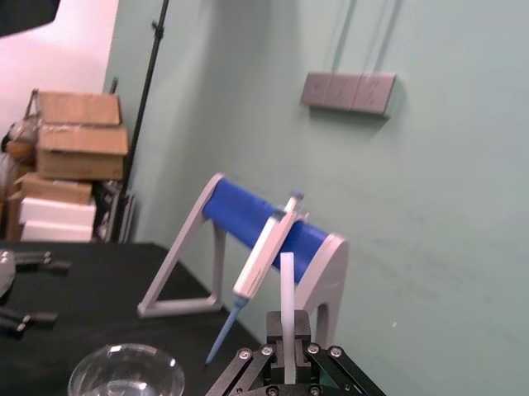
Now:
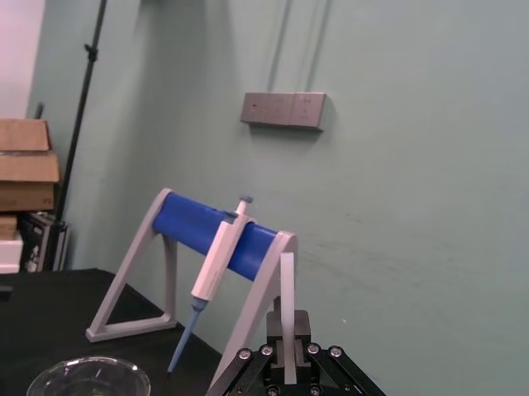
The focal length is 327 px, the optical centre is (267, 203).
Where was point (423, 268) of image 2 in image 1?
[494, 281]
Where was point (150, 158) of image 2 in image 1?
[209, 137]
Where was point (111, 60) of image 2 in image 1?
[178, 37]
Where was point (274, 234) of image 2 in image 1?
[323, 237]
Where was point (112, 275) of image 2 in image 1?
[166, 252]
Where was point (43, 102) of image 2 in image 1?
[117, 77]
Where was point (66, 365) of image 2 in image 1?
[109, 350]
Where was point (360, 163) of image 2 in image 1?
[430, 156]
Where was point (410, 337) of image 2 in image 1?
[469, 354]
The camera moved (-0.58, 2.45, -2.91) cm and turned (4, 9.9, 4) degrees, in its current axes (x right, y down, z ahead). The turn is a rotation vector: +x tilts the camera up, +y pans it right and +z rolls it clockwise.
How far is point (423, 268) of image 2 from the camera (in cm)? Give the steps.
Match in image 1: (494, 281)
Lens distortion: small
Without the rotation = (494, 281) rotated by (-4, -9.9, -4) degrees = (427, 284)
Shift in y = 284 - 268 = 16 px
Pixels from centre = 284 - 203 = 81 px
Depth = (focal length * move down - pixels from centre * move ahead) / shift = (327 * 2.45 - 81 * (-2.91)) / 16 = (801.15 - (-235.71)) / 16 = 1036.86 / 16 = 64.8 cm
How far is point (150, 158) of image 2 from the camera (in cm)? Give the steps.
Match in image 1: (209, 137)
Lens distortion: small
Without the rotation = (209, 137) rotated by (-4, -9.9, -4) degrees = (145, 164)
Shift in y = 164 - 158 = 6 px, too small to triangulate
Depth: about 129.3 cm
